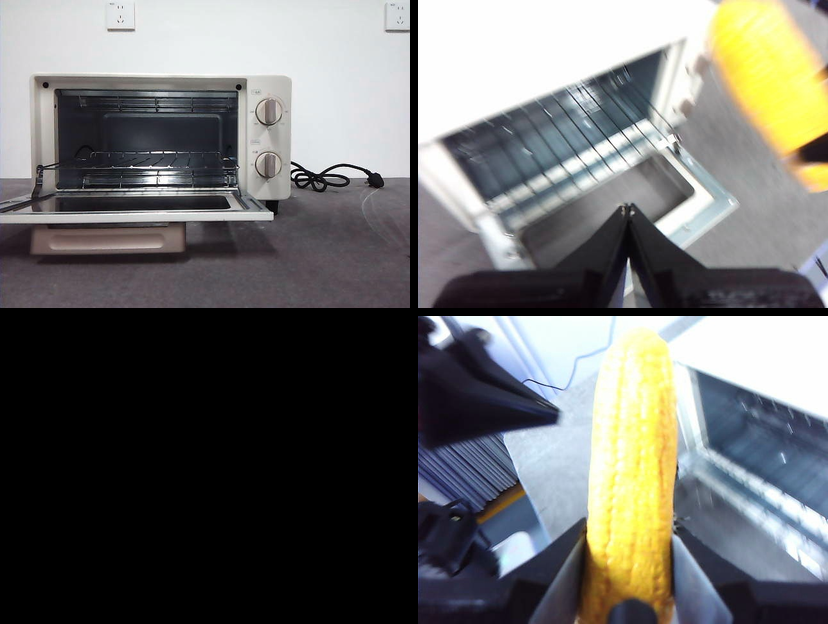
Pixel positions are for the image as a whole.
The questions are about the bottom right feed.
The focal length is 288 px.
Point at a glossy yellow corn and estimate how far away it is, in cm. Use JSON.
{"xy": [632, 477], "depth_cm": 10.0}
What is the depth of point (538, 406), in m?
0.19
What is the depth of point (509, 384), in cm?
19.2
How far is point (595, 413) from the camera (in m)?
0.11
